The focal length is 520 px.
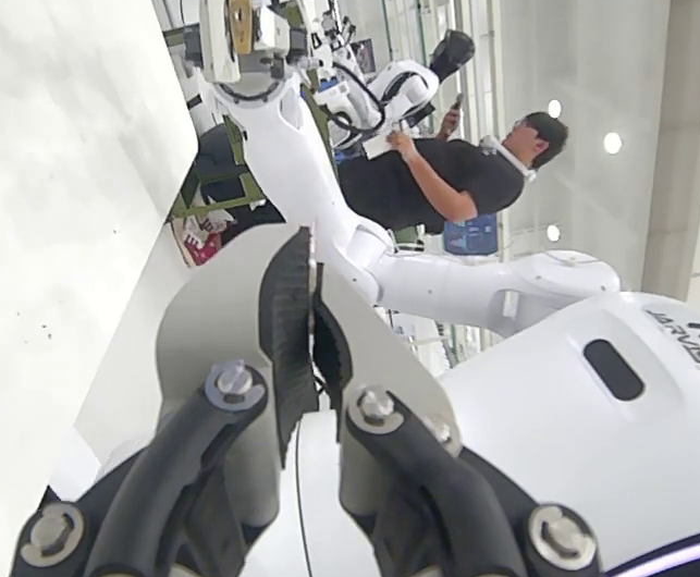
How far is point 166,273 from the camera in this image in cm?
225.6

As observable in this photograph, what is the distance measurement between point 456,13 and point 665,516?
5.881 meters

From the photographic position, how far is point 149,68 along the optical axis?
64.3cm

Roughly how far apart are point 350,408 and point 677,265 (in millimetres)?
5279

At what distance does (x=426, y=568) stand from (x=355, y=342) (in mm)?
44

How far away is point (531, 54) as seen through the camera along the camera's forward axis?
5.443 m

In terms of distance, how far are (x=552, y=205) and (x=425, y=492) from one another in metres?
6.271

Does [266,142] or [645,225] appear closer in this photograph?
[266,142]

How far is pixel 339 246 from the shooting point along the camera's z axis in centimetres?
66.1

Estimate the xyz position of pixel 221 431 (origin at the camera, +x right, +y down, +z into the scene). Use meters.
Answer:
(-0.020, 0.023, 0.083)

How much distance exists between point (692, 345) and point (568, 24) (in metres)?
5.519

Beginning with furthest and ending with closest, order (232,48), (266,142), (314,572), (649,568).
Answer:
(266,142)
(314,572)
(649,568)
(232,48)

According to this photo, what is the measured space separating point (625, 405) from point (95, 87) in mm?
539

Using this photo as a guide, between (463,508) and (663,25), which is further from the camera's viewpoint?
(663,25)

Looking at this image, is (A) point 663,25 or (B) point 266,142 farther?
(A) point 663,25

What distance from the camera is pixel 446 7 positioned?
17.438 ft

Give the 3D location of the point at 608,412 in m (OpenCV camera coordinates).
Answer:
(0.188, 0.090, 0.387)

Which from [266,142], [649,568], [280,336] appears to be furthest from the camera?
[266,142]

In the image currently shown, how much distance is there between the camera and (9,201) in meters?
0.331

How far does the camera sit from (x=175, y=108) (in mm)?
721

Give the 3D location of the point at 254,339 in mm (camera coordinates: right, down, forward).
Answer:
(-18, 10, 98)

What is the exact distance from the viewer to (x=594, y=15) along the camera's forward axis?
455.4 centimetres

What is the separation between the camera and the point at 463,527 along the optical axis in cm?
7.2
